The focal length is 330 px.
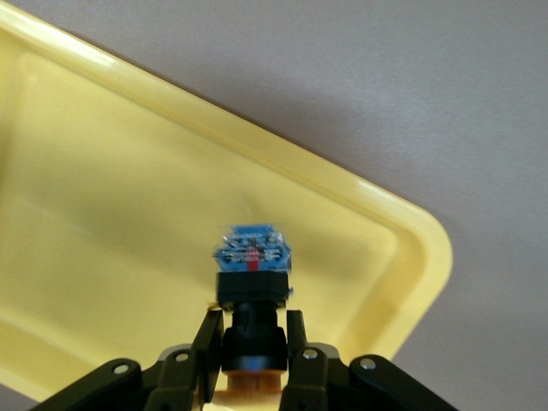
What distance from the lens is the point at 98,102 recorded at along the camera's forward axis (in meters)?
0.218

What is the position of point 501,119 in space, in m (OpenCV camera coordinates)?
(0.131, -0.049, 0.189)

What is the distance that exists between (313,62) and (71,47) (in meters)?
0.137

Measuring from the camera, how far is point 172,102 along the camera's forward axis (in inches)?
7.30

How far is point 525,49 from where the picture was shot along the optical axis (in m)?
0.180

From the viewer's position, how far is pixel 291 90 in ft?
0.658

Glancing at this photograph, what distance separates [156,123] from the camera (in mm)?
217

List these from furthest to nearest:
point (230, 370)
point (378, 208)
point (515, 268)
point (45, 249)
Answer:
point (45, 249), point (515, 268), point (378, 208), point (230, 370)

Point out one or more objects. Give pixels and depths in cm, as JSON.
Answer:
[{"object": "black-blue button", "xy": [252, 296], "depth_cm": 14.2}]

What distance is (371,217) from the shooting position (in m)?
0.212

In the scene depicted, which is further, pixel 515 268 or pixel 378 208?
pixel 515 268

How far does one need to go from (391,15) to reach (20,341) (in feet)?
1.179

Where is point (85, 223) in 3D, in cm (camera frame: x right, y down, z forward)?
(-13.8, 1.3, 24.2)

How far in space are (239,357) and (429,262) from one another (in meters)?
0.119

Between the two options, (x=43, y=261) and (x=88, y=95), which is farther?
(x=43, y=261)

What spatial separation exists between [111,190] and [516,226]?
0.266m

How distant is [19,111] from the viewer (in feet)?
0.746

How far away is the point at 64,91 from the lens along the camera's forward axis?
220mm
